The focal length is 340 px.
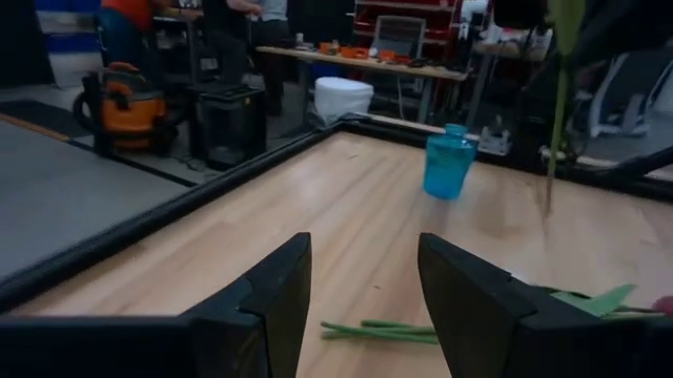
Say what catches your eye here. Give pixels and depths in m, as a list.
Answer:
- blue vase (448, 161): 0.463 m

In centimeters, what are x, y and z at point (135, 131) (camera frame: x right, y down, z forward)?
(-142.3, -42.3, 236.3)

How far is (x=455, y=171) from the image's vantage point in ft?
1.538

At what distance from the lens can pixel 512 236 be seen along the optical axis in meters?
0.413

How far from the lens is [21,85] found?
3.493 meters

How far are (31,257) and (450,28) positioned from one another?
3.540 metres

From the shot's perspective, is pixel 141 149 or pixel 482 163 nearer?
pixel 482 163

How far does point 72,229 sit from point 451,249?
2.065 meters

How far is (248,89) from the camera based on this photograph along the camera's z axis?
2434 millimetres

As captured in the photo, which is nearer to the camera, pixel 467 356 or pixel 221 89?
pixel 467 356

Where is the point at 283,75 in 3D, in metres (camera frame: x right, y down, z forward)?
(-0.559, -1.185, 3.436)

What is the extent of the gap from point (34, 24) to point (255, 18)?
7.884ft

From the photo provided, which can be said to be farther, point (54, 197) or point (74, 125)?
point (74, 125)

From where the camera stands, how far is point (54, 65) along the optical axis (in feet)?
12.773

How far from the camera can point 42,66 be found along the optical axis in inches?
142.23

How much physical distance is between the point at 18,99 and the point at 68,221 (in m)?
2.668

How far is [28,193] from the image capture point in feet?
6.262

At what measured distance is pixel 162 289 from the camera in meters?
0.289
